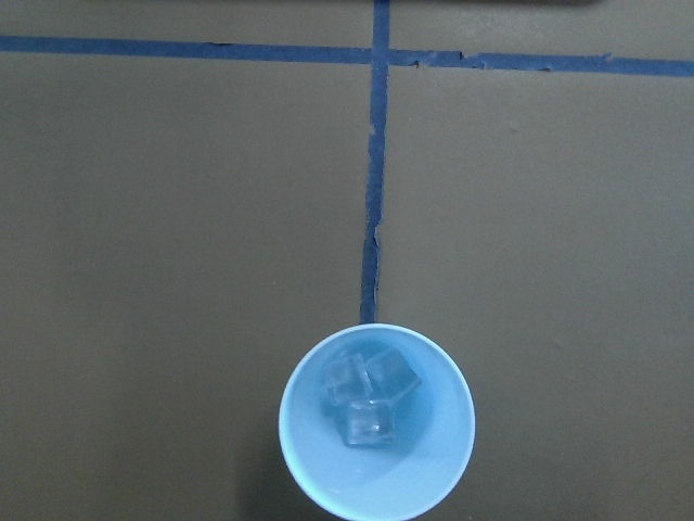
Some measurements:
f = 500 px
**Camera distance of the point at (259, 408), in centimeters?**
It's roughly 27.9 cm from the lens.

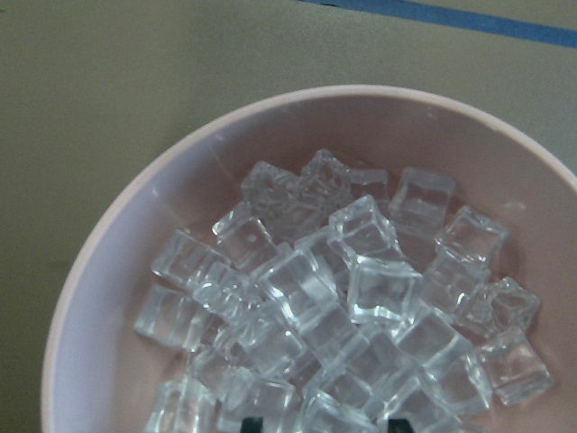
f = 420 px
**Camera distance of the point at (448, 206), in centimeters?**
It's roughly 18.2 cm from the lens.

